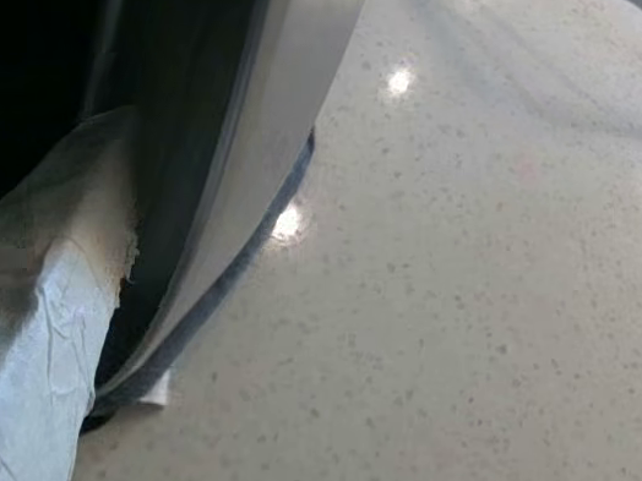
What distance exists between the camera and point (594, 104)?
1.516ft

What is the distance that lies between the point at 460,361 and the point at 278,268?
85mm

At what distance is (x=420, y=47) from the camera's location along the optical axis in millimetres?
441

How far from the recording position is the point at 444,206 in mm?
379

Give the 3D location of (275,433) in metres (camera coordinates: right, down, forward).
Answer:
(-0.016, 0.068, 0.286)

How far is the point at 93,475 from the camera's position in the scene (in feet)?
0.852

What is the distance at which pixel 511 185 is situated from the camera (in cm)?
40.4

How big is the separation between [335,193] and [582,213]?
141mm

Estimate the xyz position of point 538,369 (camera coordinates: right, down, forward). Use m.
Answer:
(0.094, 0.055, 0.345)

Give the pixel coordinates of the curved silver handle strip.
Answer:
(295, 31)

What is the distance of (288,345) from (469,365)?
8.0 cm

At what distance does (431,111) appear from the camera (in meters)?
0.414

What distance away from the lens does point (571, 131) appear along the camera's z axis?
1.451ft

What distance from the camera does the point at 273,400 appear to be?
11.53 inches

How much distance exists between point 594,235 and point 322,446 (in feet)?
0.644

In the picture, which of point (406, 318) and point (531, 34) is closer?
point (406, 318)
